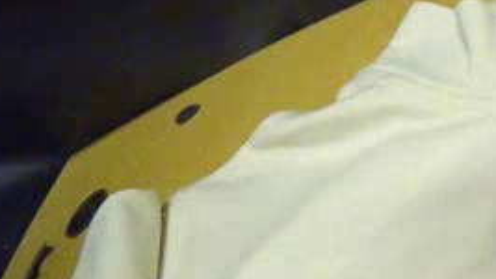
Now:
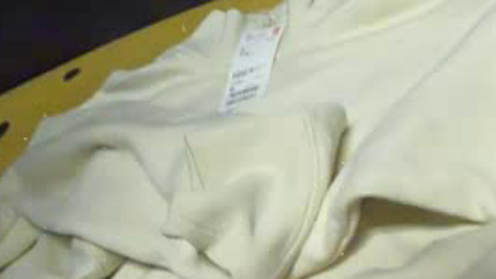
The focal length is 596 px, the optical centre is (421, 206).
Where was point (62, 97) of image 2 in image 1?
[182, 153]
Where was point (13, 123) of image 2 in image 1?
[114, 193]
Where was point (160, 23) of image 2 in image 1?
[312, 29]
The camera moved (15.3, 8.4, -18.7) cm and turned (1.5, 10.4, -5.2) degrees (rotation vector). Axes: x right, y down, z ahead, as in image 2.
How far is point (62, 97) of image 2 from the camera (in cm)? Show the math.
In image 1: (182, 153)
Lens distortion: too large to triangulate
Depth: about 58.0 cm
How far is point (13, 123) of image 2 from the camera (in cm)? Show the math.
In image 1: (114, 193)
Lens distortion: too large to triangulate
Depth: about 58.9 cm
